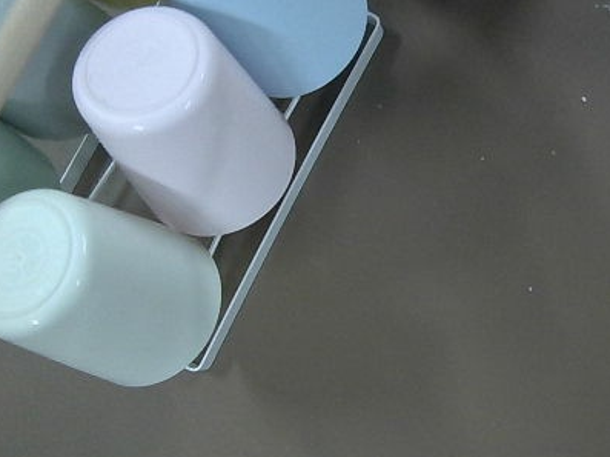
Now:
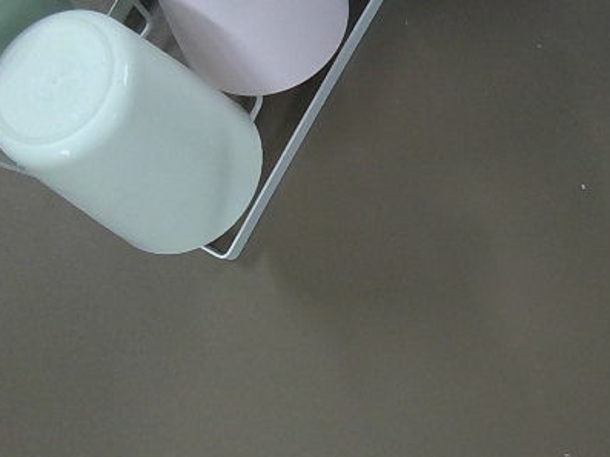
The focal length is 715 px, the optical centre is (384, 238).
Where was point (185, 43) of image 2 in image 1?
[146, 197]
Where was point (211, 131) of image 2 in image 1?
[169, 282]
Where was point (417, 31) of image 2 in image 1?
[369, 149]
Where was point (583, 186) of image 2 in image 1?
[530, 290]
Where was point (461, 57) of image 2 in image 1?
[411, 172]
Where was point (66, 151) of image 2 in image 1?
[33, 324]
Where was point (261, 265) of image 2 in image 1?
[233, 376]
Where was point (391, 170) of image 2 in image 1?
[351, 280]
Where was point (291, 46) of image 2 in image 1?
[241, 196]
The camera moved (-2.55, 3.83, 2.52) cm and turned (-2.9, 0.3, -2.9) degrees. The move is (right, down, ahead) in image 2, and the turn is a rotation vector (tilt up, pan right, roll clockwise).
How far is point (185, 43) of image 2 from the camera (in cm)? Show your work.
In image 1: (146, 197)
Lens distortion: small
Corrected for the turn = (146, 197) rotated by (2.9, -0.3, 2.9) degrees = (144, 148)
Shift in y = 148 - 43 = 105 px
Pixels from centre = 148 - 238 = -90 px
Depth = (focal length * move down - pixels from centre * move ahead) / shift = (715 * 3.83 - (-90) * 2.52) / 105 = (2738.45 - (-226.8)) / 105 = 2965.25 / 105 = 28.2 cm
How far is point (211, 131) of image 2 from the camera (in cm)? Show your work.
In image 1: (169, 282)
Lens distortion: small
Corrected for the turn = (169, 282) rotated by (2.9, -0.3, 2.9) degrees = (164, 235)
Shift in y = 235 - 131 = 104 px
Pixels from centre = 235 - 238 = -3 px
Depth = (focal length * move down - pixels from centre * move ahead) / shift = (715 * 3.83 - (-3) * 2.52) / 104 = (2738.45 - (-7.56)) / 104 = 2746.01 / 104 = 26.4 cm
